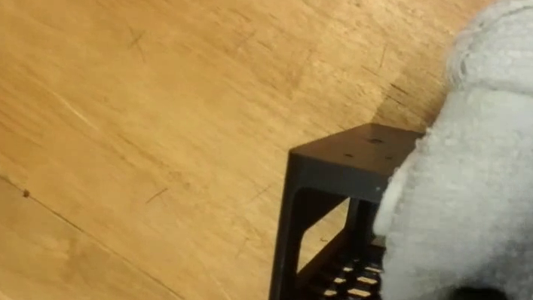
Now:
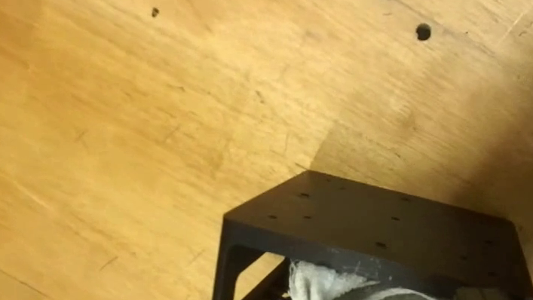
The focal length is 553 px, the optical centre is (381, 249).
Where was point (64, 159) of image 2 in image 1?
[115, 68]
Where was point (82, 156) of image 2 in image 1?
[136, 65]
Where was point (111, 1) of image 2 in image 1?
out of view
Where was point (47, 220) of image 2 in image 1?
[90, 141]
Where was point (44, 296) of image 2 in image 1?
[80, 231]
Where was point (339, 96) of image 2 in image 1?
[454, 2]
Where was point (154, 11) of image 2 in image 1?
out of view
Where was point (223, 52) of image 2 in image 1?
out of view
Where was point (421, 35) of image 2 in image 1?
out of view
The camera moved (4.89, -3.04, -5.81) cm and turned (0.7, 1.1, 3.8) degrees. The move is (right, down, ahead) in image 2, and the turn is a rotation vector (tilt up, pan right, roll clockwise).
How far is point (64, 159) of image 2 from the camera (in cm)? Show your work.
Match in image 1: (115, 68)
Lens distortion: small
Without the rotation = (115, 68) rotated by (-0.7, -1.1, -3.8) degrees = (92, 92)
Disparity in y = 92 - 159 = -67 px
Pixels from centre = 92 - 249 = -157 px
Depth = (focal length * move down - pixels from centre * move ahead) / disparity = (553 * (-3.04) - (-157) * (-5.81)) / (-67) = (-1681.12 - 912.17) / (-67) = -2593.29 / (-67) = 38.7 cm
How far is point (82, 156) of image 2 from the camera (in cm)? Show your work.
Match in image 1: (136, 65)
Lens distortion: small
Without the rotation = (136, 65) rotated by (-0.7, -1.1, -3.8) degrees = (113, 88)
Disparity in y = 88 - 156 = -68 px
Pixels from centre = 88 - 249 = -161 px
Depth = (focal length * move down - pixels from centre * move ahead) / disparity = (553 * (-3.04) - (-161) * (-5.81)) / (-68) = (-1681.12 - 935.41) / (-68) = -2616.53 / (-68) = 38.5 cm
